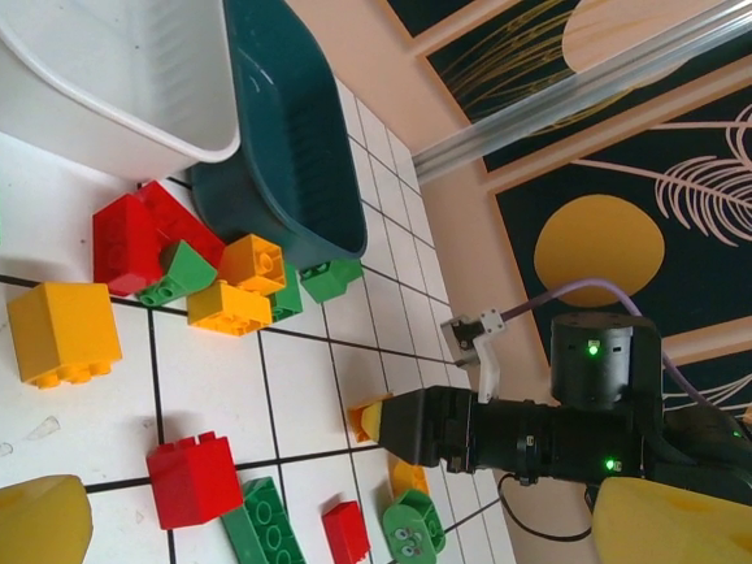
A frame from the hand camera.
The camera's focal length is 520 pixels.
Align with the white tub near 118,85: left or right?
In the photo, the white tub is found to the left of the gripper.
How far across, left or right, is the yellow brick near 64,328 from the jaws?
The left/right displacement of the yellow brick near 64,328 relative to the tool tip is 4.7 inches left.
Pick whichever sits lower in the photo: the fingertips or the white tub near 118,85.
The fingertips are lower in the photo.
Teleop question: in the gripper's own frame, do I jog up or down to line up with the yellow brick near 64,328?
In the end effector's frame, pointing straight at the yellow brick near 64,328 requires the gripper to move down.
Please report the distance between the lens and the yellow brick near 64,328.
The image puts the yellow brick near 64,328 at a depth of 8.8 inches.
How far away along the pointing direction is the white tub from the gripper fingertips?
Along the gripper's pointing direction, the white tub lies ahead of the fingertips by 11.9 inches.
